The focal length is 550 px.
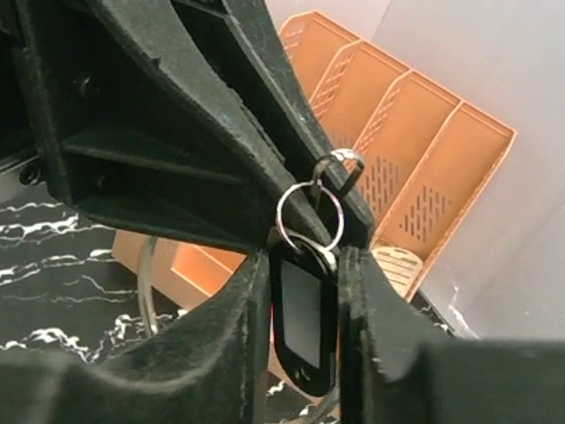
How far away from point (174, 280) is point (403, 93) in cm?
38.2

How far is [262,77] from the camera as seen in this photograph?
144mm

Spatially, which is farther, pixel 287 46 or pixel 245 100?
pixel 287 46

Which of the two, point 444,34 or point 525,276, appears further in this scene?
point 444,34

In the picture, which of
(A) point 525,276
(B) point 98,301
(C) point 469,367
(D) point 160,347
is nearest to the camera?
(C) point 469,367

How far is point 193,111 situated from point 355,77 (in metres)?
0.655

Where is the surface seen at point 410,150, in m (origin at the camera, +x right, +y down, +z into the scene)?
(0.180, -0.086, 0.757)

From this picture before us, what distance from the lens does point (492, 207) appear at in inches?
29.43

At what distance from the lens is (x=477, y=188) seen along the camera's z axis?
2.317 feet

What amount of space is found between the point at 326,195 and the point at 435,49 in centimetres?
72.4

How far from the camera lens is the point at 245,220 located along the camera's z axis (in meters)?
0.150

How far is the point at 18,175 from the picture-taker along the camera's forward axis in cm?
15.8

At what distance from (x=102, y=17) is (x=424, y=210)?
2.363 feet

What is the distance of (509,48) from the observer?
0.703 meters

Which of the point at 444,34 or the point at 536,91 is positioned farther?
the point at 444,34

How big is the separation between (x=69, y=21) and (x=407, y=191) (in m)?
0.697

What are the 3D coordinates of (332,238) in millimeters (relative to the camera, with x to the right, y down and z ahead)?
(13, 7, 145)

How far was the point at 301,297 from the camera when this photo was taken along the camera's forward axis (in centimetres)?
14.2

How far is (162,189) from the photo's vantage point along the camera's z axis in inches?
6.35

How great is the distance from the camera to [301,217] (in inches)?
5.47

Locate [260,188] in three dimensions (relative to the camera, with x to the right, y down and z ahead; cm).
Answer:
(-0.5, -0.6, 14.0)

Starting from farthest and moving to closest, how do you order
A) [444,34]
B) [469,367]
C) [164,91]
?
[444,34], [164,91], [469,367]

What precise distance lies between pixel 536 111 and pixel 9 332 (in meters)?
0.653
